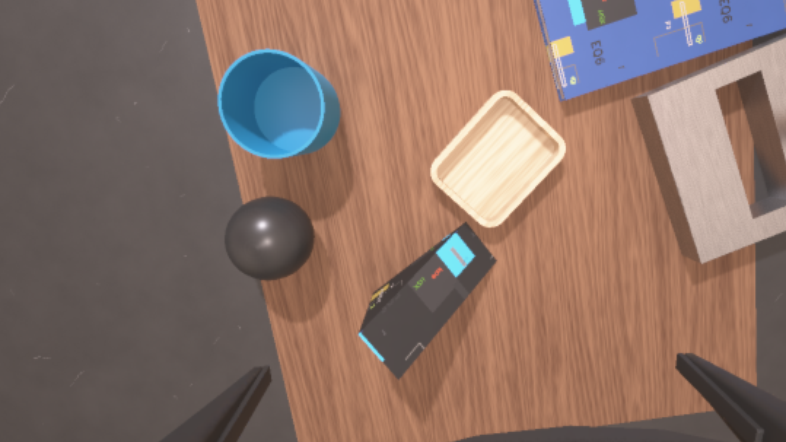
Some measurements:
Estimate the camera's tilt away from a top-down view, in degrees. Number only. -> 12
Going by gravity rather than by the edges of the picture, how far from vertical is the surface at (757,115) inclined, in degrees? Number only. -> 0
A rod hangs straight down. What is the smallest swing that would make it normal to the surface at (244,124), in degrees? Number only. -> 89
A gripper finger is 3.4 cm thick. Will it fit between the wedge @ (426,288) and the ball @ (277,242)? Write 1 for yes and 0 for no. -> 1
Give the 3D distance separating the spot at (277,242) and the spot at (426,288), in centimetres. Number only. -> 11.8
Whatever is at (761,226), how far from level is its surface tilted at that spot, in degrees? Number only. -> 0
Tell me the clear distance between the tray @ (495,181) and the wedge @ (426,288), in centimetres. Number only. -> 0.8
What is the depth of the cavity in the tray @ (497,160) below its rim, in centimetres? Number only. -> 1.5
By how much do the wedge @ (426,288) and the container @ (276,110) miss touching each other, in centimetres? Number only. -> 12.6
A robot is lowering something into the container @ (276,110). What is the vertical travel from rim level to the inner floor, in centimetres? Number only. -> 5.3
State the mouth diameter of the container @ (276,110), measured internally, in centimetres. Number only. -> 7.0
